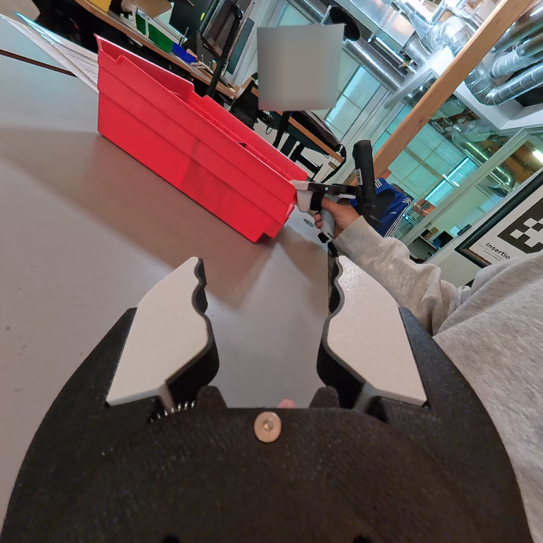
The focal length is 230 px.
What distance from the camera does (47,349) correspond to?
0.12 m

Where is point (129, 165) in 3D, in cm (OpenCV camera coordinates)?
(-18.9, -14.1, 30.3)

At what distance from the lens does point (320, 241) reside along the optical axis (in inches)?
21.73

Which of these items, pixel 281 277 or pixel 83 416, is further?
pixel 281 277

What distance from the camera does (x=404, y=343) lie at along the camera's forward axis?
0.239 ft

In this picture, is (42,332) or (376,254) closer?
(42,332)

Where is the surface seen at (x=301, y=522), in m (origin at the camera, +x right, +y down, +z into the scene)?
(0.005, 0.042, 0.038)

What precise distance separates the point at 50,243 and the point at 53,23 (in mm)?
2587

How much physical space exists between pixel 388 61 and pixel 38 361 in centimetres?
647.8

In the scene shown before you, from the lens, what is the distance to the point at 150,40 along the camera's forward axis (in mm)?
2035

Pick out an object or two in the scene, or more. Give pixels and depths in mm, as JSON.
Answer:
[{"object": "grey sleeve", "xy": [390, 274], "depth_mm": 425}, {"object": "bin", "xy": [181, 152], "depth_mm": 297}]

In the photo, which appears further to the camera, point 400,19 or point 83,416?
point 400,19

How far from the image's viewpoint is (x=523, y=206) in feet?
2.06

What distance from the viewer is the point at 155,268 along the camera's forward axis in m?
0.20

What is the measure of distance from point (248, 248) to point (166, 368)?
265 millimetres

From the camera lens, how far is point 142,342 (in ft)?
0.24

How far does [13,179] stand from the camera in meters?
0.18

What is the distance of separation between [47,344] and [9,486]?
6.1 cm
